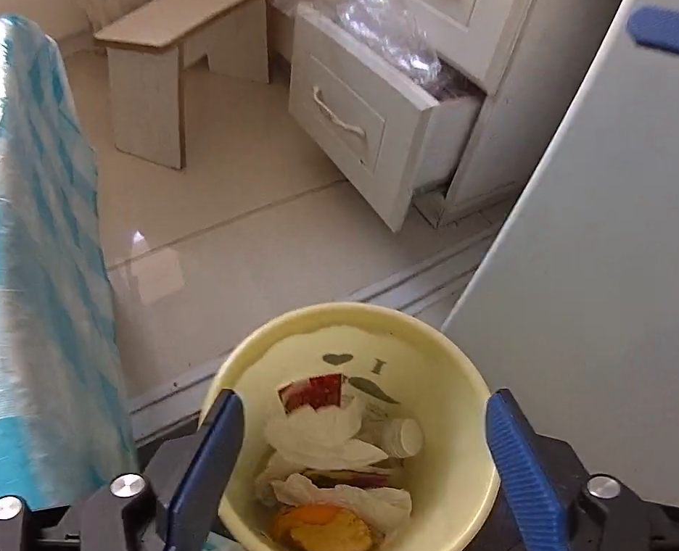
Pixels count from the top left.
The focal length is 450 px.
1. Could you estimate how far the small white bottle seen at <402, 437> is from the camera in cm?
40.1
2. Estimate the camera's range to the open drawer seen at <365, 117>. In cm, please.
57.0
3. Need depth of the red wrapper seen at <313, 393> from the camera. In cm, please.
42.1
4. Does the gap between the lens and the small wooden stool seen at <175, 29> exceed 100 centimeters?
No
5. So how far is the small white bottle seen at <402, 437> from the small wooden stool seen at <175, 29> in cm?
66.5
